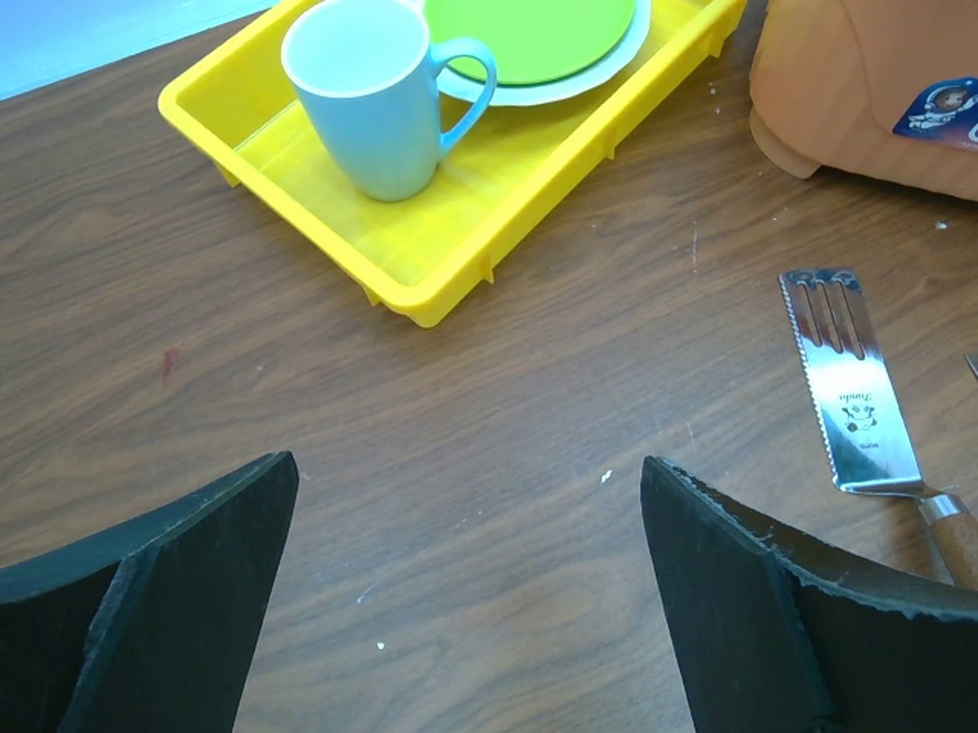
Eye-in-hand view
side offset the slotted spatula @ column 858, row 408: 21.5 centimeters right.
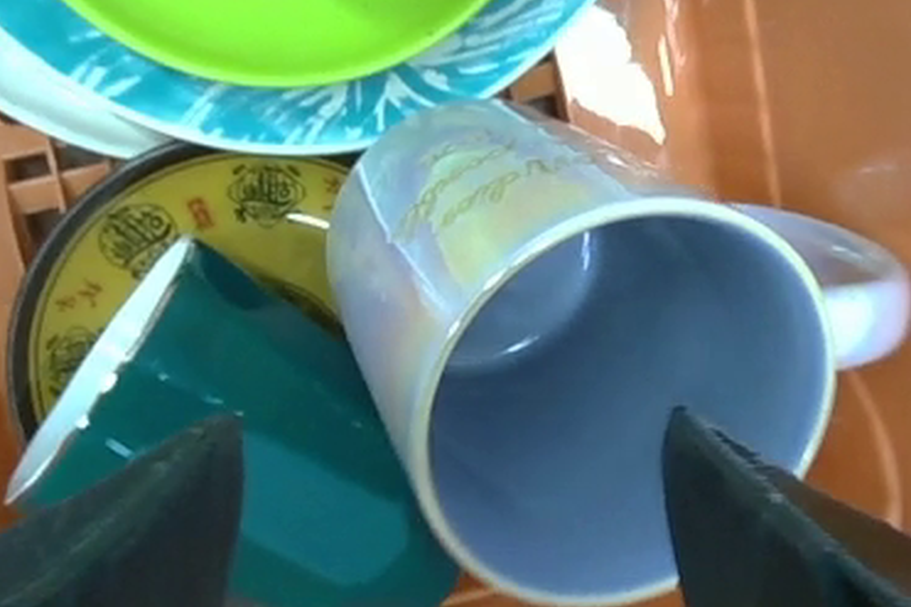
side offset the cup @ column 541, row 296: 2.4 centimeters right.
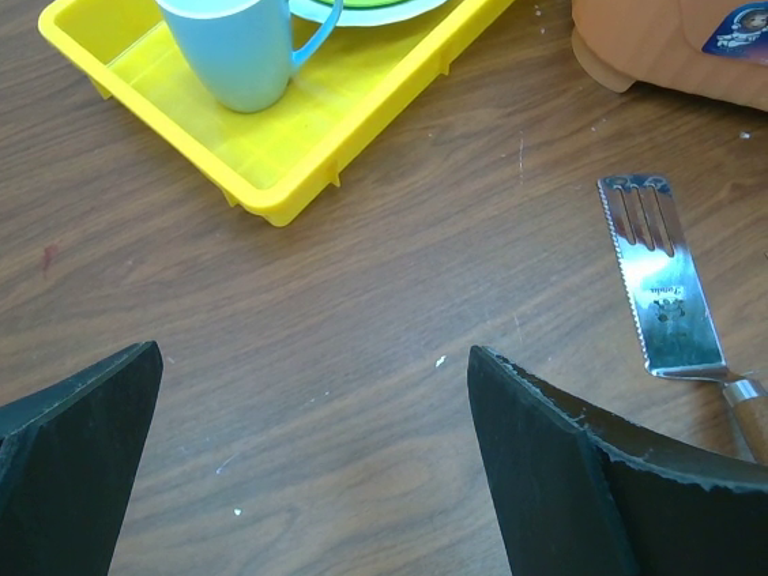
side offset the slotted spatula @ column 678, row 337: 21.8 centimeters right.
